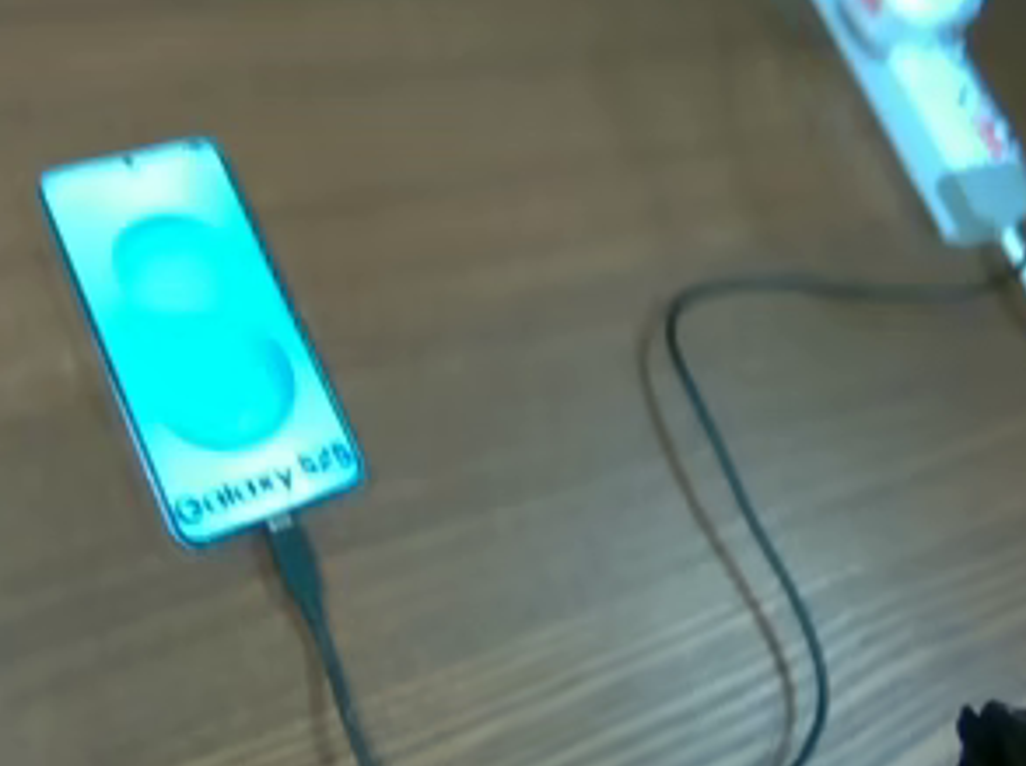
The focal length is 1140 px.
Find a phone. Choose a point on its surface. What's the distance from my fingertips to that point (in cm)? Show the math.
Where the fingertips would meet: pixel (453, 757), depth ≈ 9.5 cm
Phone: pixel (246, 452), depth ≈ 38.5 cm
Ahead = object depth − fingertip depth = 38.5 − 9.5 = 29.0 cm
Right of the fingertips ≈ -7.3 cm
Down from the fingertips ≈ -0.1 cm
Total distance = √(ahead² + right² + down²) = √(29.0² + (-7.3)² + (-0.1)²) = 29.9 cm
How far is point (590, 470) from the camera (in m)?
0.439
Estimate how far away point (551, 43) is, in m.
0.526
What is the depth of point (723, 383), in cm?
48.0
